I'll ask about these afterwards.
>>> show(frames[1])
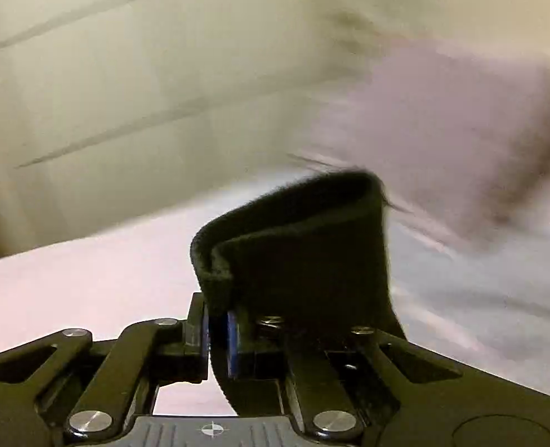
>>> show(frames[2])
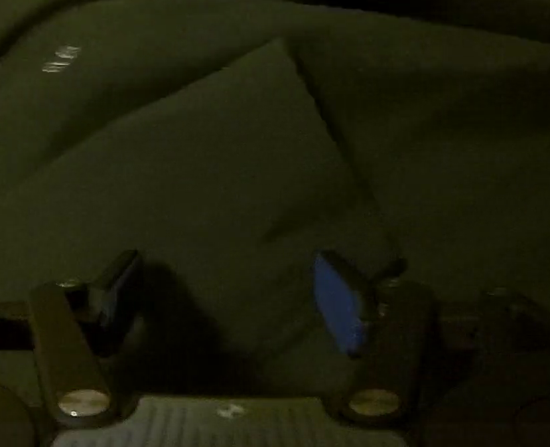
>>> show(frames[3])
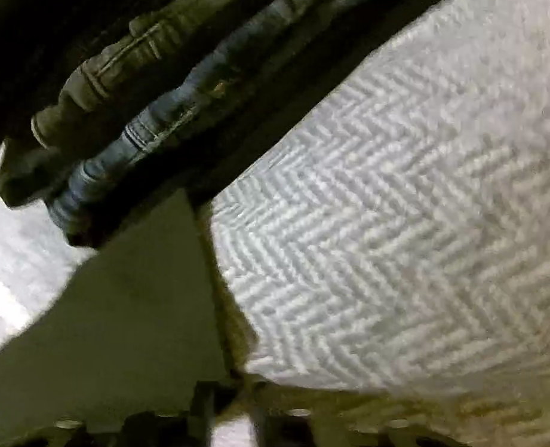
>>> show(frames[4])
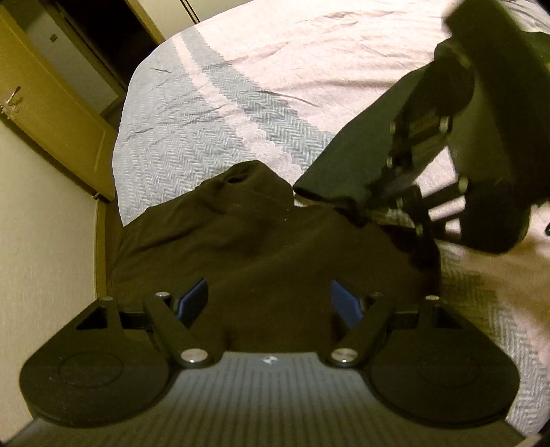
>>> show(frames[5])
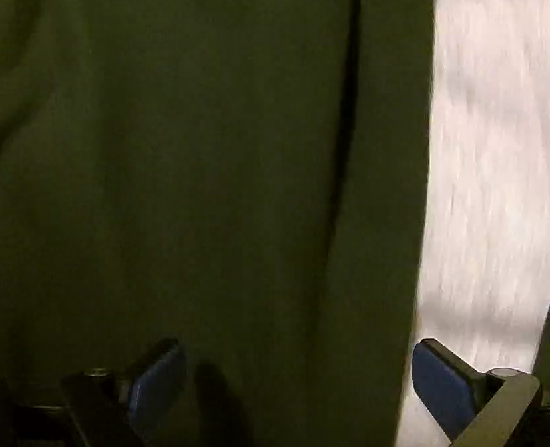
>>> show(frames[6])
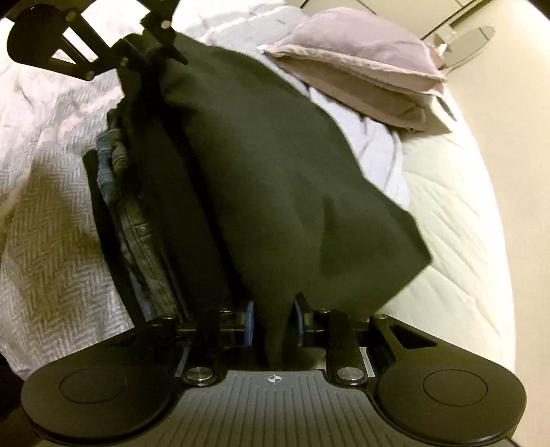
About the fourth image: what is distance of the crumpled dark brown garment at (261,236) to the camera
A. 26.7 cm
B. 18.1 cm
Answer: A
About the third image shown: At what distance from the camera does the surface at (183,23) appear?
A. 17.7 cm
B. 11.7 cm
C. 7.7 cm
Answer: A
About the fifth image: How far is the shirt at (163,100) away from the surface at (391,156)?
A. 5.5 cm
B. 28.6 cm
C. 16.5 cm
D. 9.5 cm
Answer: D
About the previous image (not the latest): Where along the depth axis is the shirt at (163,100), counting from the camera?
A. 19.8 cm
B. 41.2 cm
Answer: A
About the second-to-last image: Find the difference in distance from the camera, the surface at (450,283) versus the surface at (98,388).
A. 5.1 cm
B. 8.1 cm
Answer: B
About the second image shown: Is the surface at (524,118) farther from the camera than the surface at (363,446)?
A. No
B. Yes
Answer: B
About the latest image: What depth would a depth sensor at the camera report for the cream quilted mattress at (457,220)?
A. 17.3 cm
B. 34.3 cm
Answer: B
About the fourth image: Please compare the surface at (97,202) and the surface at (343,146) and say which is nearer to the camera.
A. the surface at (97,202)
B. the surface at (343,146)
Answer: B
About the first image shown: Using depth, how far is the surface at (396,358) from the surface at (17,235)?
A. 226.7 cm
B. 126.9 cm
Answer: A
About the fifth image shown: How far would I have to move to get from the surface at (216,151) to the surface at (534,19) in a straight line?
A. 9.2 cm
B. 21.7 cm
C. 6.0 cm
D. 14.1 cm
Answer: D
